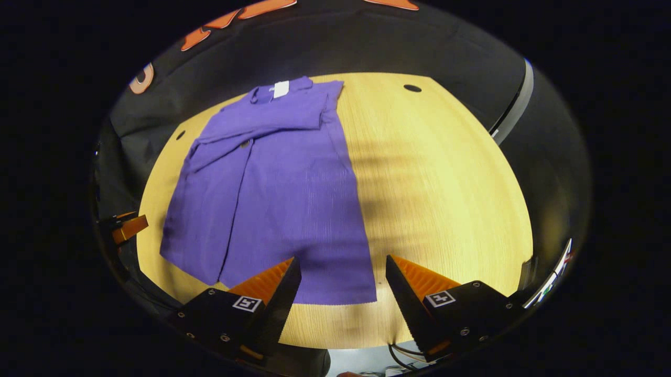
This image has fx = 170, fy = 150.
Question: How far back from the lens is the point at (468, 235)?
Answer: 17.7cm.

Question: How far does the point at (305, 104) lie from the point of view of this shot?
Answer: 31.8cm.

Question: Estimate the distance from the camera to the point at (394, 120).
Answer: 29.2cm.

